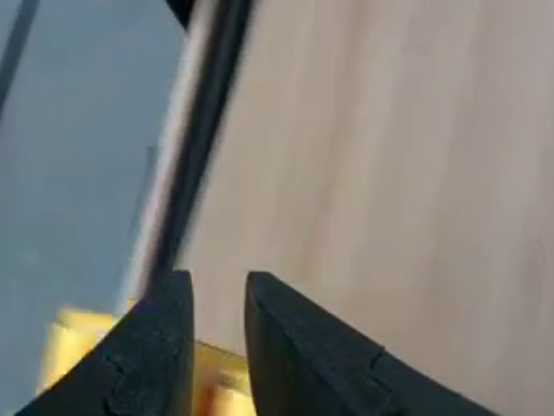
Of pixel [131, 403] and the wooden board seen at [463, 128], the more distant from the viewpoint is the wooden board seen at [463, 128].
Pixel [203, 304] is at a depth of 30.6 cm.
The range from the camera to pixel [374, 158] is 30.6 cm.
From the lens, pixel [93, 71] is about 152.4 cm away.
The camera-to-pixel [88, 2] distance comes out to 160.7 cm.
